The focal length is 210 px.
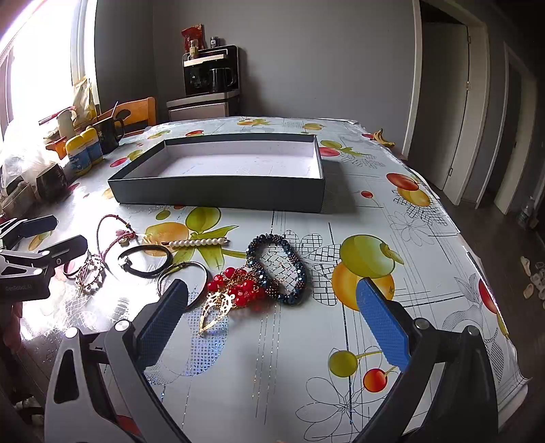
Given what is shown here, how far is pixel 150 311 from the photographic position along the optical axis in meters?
0.075

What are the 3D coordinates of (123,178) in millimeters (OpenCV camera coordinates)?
(-231, -72, 267)

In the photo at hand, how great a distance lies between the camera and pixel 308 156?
34.8 cm

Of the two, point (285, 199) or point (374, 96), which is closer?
point (285, 199)

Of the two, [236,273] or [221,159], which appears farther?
[221,159]

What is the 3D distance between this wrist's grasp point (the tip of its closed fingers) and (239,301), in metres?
0.028

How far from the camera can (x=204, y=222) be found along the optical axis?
8.69 inches

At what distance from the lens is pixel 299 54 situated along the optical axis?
3.475ft

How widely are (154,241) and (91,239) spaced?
11.3 centimetres

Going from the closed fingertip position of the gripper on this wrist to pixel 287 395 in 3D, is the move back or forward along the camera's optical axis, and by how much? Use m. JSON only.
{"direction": "back", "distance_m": 0.037}

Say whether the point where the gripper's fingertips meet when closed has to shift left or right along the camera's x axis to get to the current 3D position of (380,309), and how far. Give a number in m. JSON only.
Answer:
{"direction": "right", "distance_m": 0.049}

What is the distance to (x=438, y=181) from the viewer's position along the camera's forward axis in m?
1.767

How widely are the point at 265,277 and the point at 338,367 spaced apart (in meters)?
0.083

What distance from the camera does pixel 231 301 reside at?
0.139 m

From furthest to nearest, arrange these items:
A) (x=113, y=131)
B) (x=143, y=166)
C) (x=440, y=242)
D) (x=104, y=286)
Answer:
1. (x=113, y=131)
2. (x=143, y=166)
3. (x=440, y=242)
4. (x=104, y=286)

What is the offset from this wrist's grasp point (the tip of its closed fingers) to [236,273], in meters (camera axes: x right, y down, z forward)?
(-0.027, 0.002, 0.029)

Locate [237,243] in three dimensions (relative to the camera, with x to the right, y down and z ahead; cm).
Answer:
(-3.0, 1.8, 19.5)

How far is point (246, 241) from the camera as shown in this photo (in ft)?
0.646

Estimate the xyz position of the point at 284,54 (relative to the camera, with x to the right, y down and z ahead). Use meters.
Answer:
(0.098, -1.138, 1.069)

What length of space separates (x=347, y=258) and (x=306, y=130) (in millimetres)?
435

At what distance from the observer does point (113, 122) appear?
496 mm

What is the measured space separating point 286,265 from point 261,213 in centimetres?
7.7

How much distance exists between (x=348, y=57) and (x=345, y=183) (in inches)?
53.98

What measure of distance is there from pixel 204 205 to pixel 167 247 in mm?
72

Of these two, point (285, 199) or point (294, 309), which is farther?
point (285, 199)

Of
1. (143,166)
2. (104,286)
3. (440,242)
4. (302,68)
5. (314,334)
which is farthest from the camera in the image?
(302,68)

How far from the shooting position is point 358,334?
0.121 m
